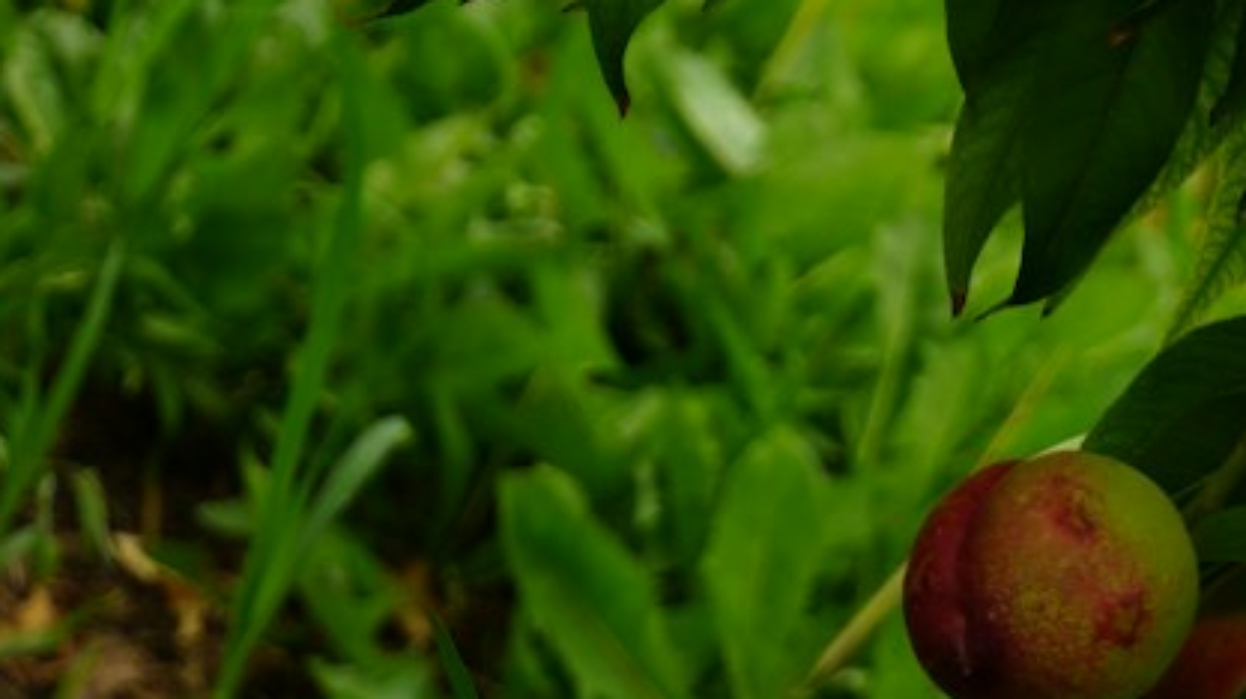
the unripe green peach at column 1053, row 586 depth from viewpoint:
1.129 meters
